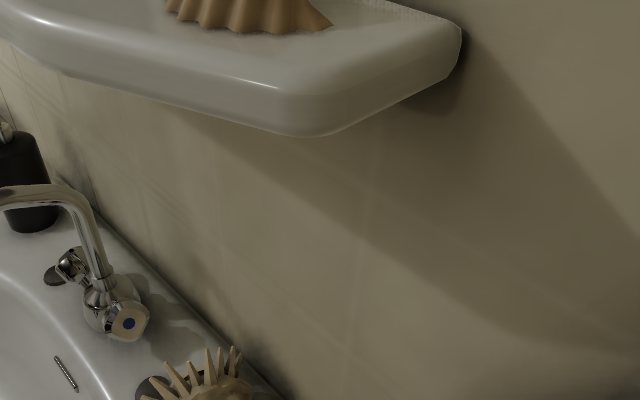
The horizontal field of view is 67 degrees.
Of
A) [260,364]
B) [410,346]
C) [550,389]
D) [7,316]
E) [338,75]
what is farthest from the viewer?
[7,316]

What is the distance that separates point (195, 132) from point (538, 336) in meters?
0.278

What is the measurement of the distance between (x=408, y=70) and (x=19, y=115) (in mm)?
806

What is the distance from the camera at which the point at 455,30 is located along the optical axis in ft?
0.591

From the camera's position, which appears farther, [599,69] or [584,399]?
[584,399]

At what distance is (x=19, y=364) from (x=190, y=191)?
38.8 cm

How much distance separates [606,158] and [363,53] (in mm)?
95

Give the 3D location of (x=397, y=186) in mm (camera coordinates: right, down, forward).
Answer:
(40, -7, 249)

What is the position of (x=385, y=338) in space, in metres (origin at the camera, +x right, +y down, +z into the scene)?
(0.043, 0.090, 0.316)

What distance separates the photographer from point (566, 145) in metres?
0.179

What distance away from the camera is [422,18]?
0.596ft

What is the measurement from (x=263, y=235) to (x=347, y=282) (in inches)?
3.40

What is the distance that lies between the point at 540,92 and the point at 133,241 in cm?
56.2

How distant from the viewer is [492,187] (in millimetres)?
209

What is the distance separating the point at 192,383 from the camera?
1.362 feet

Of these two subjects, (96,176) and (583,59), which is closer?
(583,59)

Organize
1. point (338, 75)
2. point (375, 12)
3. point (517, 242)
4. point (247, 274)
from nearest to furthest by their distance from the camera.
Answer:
point (338, 75)
point (375, 12)
point (517, 242)
point (247, 274)

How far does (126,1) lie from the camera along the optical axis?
17.9 cm

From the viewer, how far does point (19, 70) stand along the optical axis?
26.15 inches

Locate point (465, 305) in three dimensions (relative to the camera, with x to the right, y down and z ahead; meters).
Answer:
(0.076, 0.055, 0.251)

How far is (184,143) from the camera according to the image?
0.402 m

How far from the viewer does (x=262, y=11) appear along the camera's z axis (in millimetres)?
161
